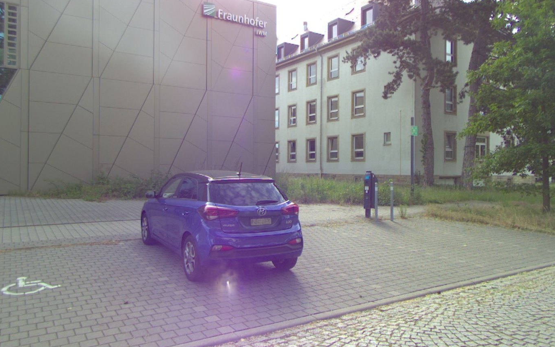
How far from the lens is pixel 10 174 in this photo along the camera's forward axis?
15.0 meters

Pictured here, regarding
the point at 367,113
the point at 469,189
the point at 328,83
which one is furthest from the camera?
the point at 328,83

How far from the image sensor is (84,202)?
12.7 meters

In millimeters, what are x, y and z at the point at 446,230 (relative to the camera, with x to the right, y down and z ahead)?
(4115, 1351, 10270)

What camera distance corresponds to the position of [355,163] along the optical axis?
110 ft

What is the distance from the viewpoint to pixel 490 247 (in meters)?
8.41

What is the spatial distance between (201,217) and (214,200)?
27 centimetres

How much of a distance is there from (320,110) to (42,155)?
83.9 ft

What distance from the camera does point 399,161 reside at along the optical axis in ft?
98.5

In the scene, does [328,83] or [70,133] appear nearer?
[70,133]

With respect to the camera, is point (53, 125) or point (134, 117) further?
point (134, 117)

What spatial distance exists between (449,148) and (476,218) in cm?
2118

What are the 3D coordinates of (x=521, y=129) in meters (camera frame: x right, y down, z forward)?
(8.75, -1.52, 15.32)

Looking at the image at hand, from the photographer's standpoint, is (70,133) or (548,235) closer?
(548,235)

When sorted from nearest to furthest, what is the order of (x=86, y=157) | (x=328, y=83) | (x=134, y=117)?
(x=86, y=157), (x=134, y=117), (x=328, y=83)

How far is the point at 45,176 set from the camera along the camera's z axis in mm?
15576

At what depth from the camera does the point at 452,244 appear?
27.9 feet

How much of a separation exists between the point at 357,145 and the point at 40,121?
1162 inches

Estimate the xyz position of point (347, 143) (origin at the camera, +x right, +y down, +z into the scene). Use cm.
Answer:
(579, -243, 3420)

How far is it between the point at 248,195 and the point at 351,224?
5.69 m

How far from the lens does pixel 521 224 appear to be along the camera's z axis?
11535 mm

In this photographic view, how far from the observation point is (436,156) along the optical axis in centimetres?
3086

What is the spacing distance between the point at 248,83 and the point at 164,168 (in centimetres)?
668
